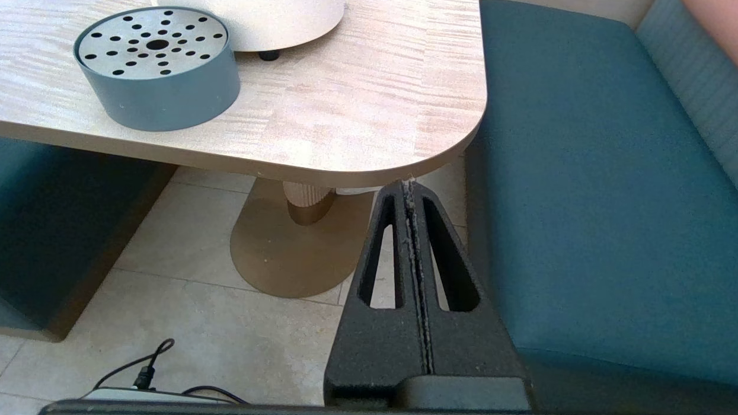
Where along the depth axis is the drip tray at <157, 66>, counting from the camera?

303 mm

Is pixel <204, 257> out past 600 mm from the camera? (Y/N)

Y

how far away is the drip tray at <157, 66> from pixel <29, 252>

685 mm

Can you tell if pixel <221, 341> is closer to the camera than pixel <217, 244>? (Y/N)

Y

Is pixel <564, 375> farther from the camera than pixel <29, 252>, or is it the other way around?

Pixel <29, 252>

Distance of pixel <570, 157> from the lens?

791 mm

